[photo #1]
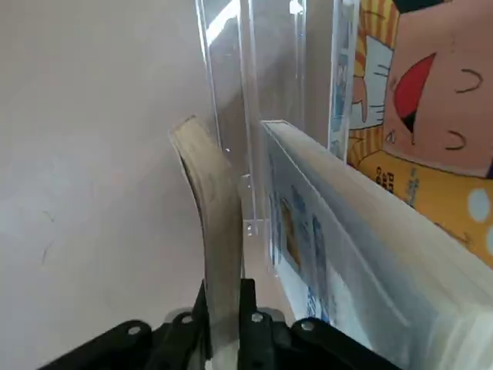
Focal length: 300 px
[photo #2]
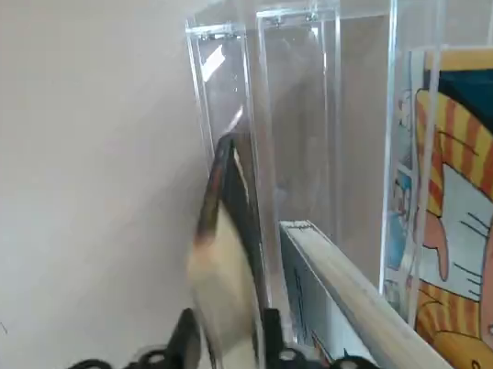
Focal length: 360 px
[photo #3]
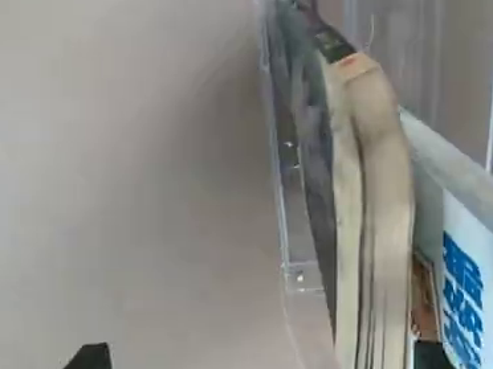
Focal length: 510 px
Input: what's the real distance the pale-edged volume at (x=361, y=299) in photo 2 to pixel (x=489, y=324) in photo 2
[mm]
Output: Somewhere around 60 mm.
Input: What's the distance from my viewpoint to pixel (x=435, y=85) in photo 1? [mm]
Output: About 114 mm from the camera.
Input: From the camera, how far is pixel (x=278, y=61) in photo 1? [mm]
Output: 342 mm from the camera.
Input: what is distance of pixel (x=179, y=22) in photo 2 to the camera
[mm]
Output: Close to 292 mm.
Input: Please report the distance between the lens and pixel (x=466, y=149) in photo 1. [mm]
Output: 105 mm.
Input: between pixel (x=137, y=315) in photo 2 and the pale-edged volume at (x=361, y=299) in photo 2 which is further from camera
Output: Pixel (x=137, y=315) in photo 2 sits farther back.
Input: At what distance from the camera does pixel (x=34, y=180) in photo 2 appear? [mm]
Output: The depth is 340 mm.
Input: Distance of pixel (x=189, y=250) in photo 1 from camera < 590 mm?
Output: Yes.
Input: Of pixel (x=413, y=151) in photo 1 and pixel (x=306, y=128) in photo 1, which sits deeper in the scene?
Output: Pixel (x=306, y=128) in photo 1.
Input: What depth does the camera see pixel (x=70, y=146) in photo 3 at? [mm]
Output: 405 mm or so.
